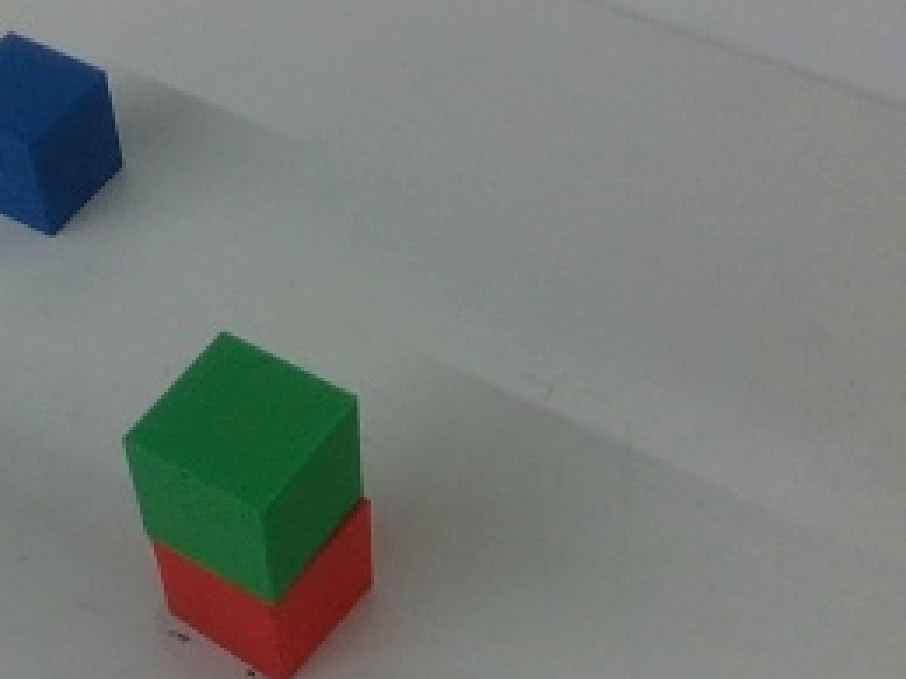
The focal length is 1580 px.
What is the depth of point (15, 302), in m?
0.624
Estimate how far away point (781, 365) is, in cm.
59.3
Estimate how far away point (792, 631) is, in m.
0.529
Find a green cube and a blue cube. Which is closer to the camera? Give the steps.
Green cube: pixel (246, 439), depth: about 46.0 cm
Blue cube: pixel (29, 127), depth: about 60.7 cm
Compare the depths: 46.0 < 60.7
Answer: green cube
